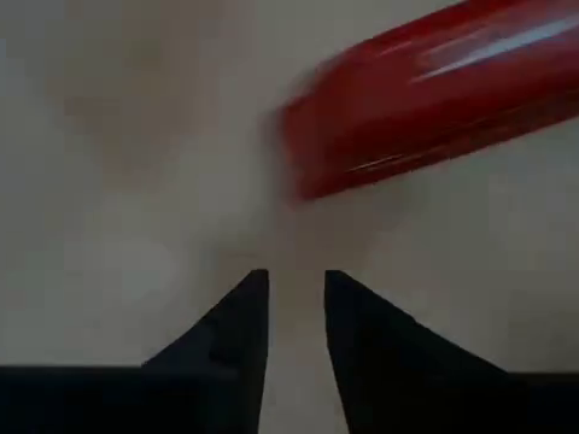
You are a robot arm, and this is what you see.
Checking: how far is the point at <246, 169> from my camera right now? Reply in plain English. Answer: Seen from the camera, the point at <246, 169> lies at a depth of 16.5 centimeters.
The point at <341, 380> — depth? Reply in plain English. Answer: From where the picture was taken, the point at <341, 380> is about 8.7 centimeters away.
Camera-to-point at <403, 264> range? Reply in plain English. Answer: The point at <403, 264> sits 16.2 centimeters from the camera.
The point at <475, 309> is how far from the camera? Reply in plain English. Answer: The scene depth at the point at <475, 309> is 16.1 centimeters.
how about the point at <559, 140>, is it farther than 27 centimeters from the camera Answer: No.
